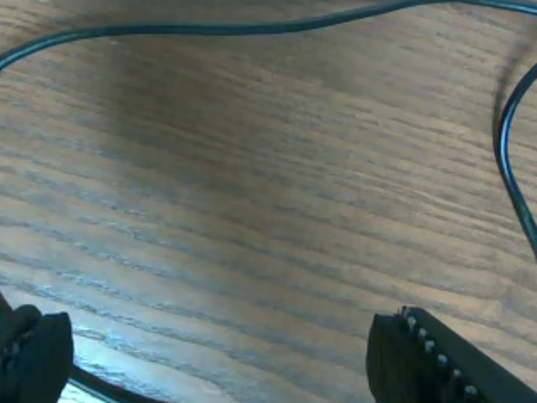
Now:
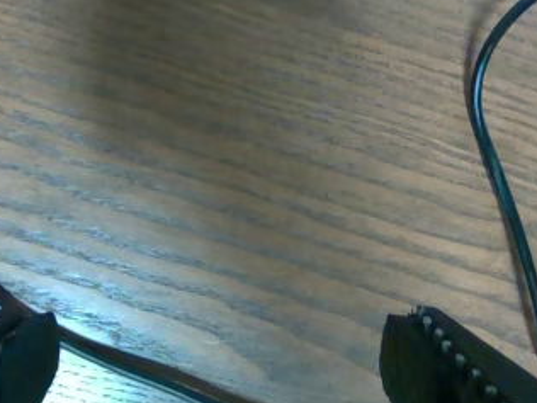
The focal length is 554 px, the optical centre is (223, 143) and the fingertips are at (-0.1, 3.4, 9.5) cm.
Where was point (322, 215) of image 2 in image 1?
[317, 266]
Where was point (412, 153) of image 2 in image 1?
[402, 206]
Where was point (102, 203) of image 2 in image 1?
[108, 257]
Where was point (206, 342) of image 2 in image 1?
[208, 391]
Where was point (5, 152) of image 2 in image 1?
[17, 210]
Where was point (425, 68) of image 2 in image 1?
[413, 126]
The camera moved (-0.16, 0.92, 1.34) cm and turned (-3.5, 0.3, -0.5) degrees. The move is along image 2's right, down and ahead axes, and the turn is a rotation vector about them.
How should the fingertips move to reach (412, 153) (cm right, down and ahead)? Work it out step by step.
In image 1: (402, 206)
Lens distortion: small
Corrected for the turn = (402, 206) rotated by (3.5, -0.3, 0.5) degrees = (397, 173)
Shift in y = 173 - 153 = 20 px
Pixels from centre = 173 - 143 = 30 px
Depth = (focal length · move down - pixels from centre · move ahead) / shift = (554 · 0.92 - 30 · 1.34) / 20 = (509.68 - 40.2) / 20 = 469.48 / 20 = 23.5 cm
Right of the camera = (x - centre x) · depth / focal length = (412 - 223) · 23.5 / 554 = 8.0 cm
Down from the camera = (y - centre y) · depth / focal length = (153 - 143) · 23.5 / 554 = 0.4 cm
From the fingertips = (right, down, depth) - fingertips = (8.0, 0.4, 23.5) - (-0.1, 3.4, 9.5) = (8.1, -3.0, 14.0) cm
If I closed now, would that point be between the fingertips? no
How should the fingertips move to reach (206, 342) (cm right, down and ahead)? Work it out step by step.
In image 1: (208, 391)
Lens distortion: small, but the parallax is too slight for a reliable depth
Depth ≈ 21.2 cm
Right of the camera = (x - centre x) · depth / focal length = (206 - 223) · 21.2 / 554 = -0.7 cm
Down from the camera = (y - centre y) · depth / focal length = (342 - 143) · 21.2 / 554 = 7.6 cm
From the fingertips = (right, down, depth) - fingertips = (-0.7, 7.6, 21.2) - (-0.1, 3.4, 9.5) = (-0.6, 4.2, 11.7) cm
If I closed now, would that point be between the fingertips? no
